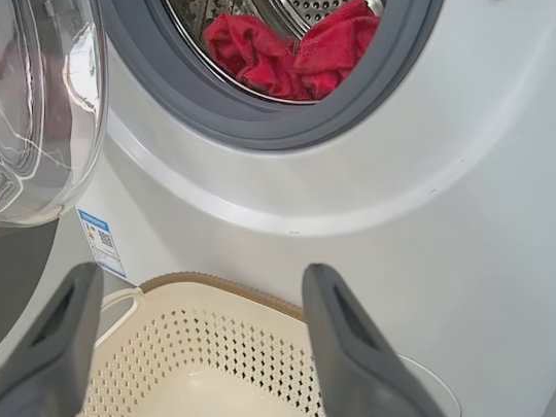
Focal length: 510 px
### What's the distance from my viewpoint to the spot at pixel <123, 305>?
Estimated at 520 millimeters.

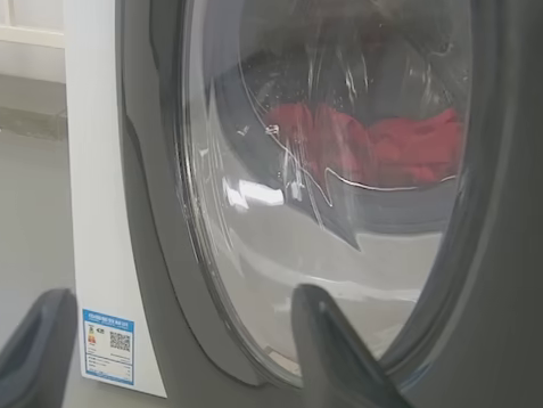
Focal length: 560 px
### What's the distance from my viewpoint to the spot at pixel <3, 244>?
Estimated at 817 millimeters.

